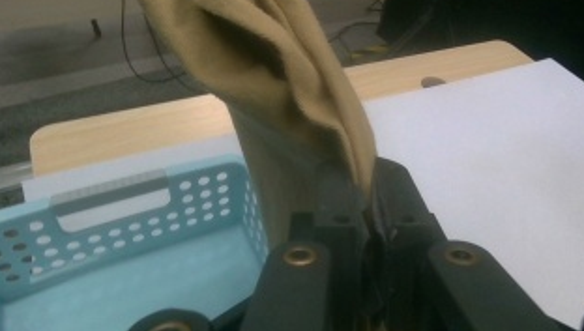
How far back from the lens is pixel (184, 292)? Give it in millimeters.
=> Measured from the camera, pixel (184, 292) is 343 millimeters away.
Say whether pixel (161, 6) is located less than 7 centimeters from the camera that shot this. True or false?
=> False.
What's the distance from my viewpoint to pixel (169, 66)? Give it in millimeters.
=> Measured from the camera, pixel (169, 66) is 1600 millimeters away.
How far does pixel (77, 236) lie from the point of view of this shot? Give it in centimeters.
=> The distance from the camera to pixel (77, 236) is 32.0 centimeters.
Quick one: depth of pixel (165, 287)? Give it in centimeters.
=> From where the picture was taken, pixel (165, 287) is about 34.5 centimeters away.
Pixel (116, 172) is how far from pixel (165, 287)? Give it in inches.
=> Going straight from pixel (165, 287) to pixel (116, 172) covers 5.5 inches.
